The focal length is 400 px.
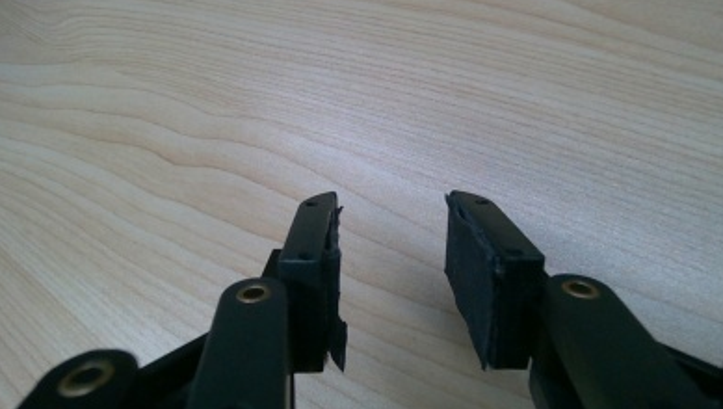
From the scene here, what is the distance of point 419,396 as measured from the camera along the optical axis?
115mm

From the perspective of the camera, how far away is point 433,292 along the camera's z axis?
126 mm

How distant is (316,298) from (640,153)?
0.116 metres

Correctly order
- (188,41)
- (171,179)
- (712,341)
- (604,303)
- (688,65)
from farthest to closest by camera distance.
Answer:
(188,41), (171,179), (688,65), (712,341), (604,303)

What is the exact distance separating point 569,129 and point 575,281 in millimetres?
83

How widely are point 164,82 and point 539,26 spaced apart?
0.173m

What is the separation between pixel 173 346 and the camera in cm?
13.7

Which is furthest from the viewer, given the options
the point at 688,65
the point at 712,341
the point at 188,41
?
the point at 188,41

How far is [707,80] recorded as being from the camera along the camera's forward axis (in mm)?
133

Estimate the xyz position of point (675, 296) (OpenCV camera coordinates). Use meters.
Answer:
(0.086, 0.025, 0.111)

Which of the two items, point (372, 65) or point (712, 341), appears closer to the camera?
point (712, 341)

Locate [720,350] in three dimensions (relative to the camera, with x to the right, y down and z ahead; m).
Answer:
(0.092, 0.037, 0.104)

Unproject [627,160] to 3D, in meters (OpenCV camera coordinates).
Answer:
(0.085, -0.014, 0.128)

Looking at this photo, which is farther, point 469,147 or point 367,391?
point 469,147

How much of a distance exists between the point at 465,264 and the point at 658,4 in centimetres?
13.8

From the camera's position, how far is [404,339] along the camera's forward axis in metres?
0.122

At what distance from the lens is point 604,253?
119mm

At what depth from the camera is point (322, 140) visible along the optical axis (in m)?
0.160

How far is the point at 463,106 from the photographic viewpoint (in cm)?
15.1

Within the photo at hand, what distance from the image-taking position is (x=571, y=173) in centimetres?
13.1

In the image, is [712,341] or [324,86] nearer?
[712,341]

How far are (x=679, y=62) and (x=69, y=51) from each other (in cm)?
29.6

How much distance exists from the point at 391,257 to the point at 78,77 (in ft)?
0.669
